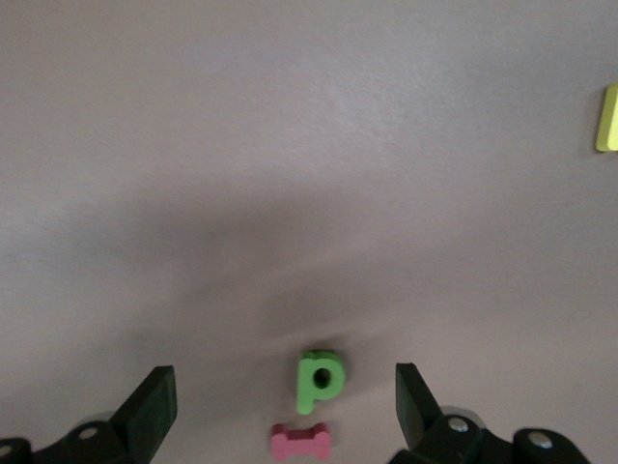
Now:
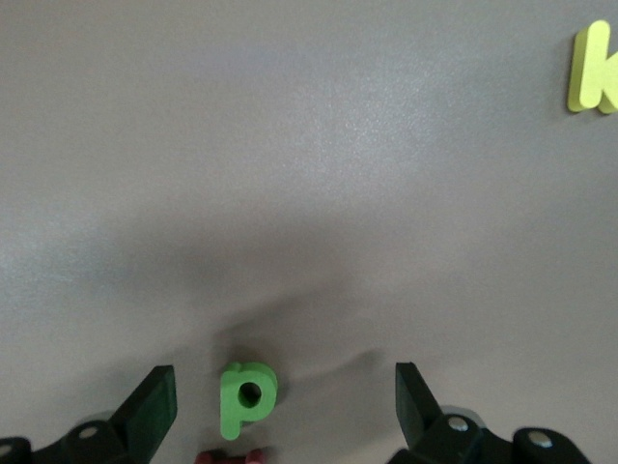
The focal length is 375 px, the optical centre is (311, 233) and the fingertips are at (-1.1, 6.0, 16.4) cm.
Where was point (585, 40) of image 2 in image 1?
[615, 95]
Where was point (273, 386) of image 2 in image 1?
[342, 371]
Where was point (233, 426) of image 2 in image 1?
[307, 403]
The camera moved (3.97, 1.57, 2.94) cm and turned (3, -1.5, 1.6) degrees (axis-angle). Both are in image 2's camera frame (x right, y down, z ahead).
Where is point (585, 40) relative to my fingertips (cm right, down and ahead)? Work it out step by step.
Same point in image 1: (615, 95)
Lens distortion: small
Without the rotation = (615, 95) rotated by (-3, 1.5, -1.6) degrees = (622, 106)
Shift in y = 106 - 40 = 66 px
Pixels from centre = 106 - 233 = -127 px
Depth = (focal length * move down - pixels from centre * move ahead) / shift = (375 * 1.57 - (-127) * 2.94) / 66 = (588.75 - (-373.38)) / 66 = 962.13 / 66 = 14.6 cm
Right of the camera ≈ 10.8 cm
Down from the camera ≈ -7.6 cm
Offset = (right, down, depth) - fingertips = (10.8, -7.6, 14.6) - (-1.1, 6.0, 16.4) = (11.9, -13.6, -1.8) cm
Between the fingers? no
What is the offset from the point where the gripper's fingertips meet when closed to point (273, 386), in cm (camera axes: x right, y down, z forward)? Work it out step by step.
Same point in image 1: (342, 371)
Lens distortion: small
Without the rotation = (342, 371) rotated by (-3, 1.5, -1.6) degrees = (357, 393)
Shift in x = 357 - 273 = 84 px
Pixels from centre = 357 - 311 = 46 px
Depth = (focal length * move right - pixels from centre * move ahead) / shift = (375 * 3.97 - 46 * 2.94) / 84 = (1488.75 - 135.24) / 84 = 1353.51 / 84 = 16.1 cm
Right of the camera = (x - centre x) * depth / focal length = (273 - 311) * 16.1 / 375 = -1.6 cm
Down from the camera = (y - centre y) * depth / focal length = (386 - 233) * 16.1 / 375 = 6.6 cm
Offset = (right, down, depth) - fingertips = (-1.6, 6.6, 16.1) - (-1.1, 6.0, 16.4) = (-0.5, 0.6, -0.3) cm
Between the fingers? yes
